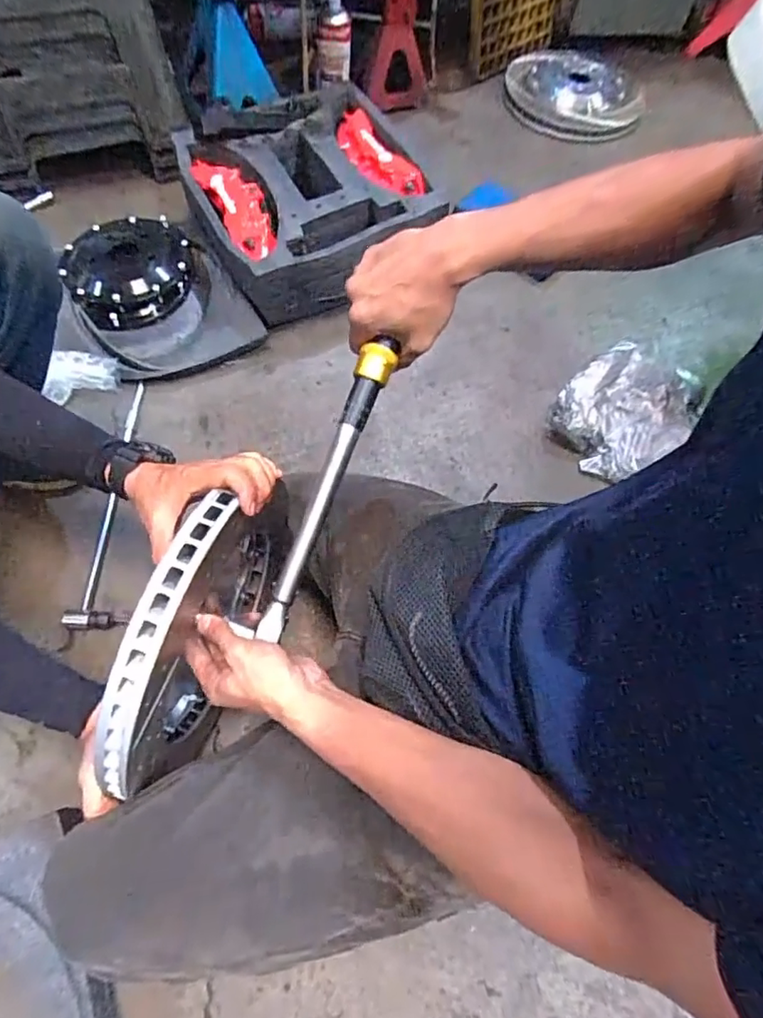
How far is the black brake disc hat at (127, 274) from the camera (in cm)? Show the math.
Edges: (60, 275), (196, 275)
Physical size ≈ 26.5 cm
Apparent size = 196 - 60 = 136 px
Focal length ≈ 550 px
Depth = focal length * physical size / apparent size = 550 * 26.5 / 136 = 107.2 cm
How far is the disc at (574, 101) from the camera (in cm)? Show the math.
Edges: (504, 75), (643, 113)
Physical size ≈ 38.8 cm
Apparent size = sqrt((643 - 504)^2 + (113 - 75)^2) = 144 px
Depth = focal length * physical size / apparent size = 550 * 38.8 / 144 = 148.2 cm
